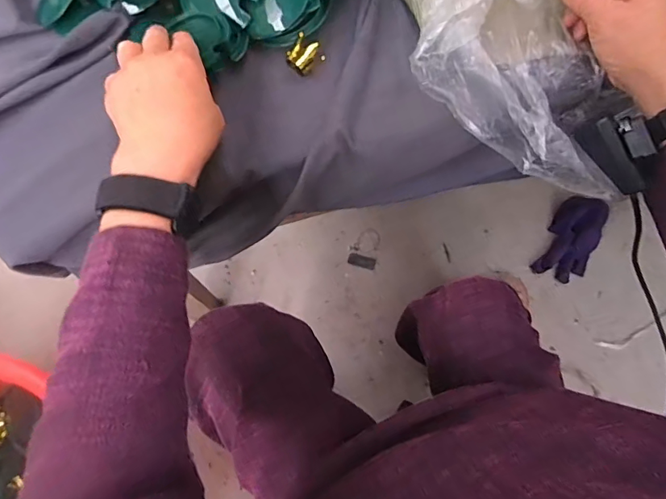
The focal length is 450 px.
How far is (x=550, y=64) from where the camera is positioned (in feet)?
1.240

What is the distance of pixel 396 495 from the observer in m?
0.300

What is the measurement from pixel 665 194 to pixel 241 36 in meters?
0.381

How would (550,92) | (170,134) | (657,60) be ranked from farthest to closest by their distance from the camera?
(550,92), (657,60), (170,134)

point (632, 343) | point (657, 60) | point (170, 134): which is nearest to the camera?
point (170, 134)

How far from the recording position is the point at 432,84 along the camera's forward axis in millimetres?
367

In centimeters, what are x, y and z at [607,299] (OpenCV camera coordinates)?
(48.8, 8.9, 79.3)

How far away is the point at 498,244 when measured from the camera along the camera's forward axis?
83.9 centimetres

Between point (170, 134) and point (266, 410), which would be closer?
point (170, 134)

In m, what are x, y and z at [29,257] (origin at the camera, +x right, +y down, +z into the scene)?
(-0.246, 0.006, 0.367)

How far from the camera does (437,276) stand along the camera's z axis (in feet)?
2.718

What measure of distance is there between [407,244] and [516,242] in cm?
20.4

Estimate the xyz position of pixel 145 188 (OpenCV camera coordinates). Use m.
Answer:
(-0.117, -0.038, 0.282)

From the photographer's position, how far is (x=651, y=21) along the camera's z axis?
1.092 feet

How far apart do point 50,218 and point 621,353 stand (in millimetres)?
847

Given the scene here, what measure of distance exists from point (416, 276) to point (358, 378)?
212 millimetres

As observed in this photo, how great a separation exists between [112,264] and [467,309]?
295mm

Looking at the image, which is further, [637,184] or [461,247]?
[461,247]

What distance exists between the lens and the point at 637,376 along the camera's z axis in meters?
0.749

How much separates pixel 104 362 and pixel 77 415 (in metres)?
0.029

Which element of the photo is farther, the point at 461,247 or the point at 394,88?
the point at 461,247

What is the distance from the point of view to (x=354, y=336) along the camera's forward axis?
79.6 centimetres

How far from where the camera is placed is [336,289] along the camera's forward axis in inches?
32.71
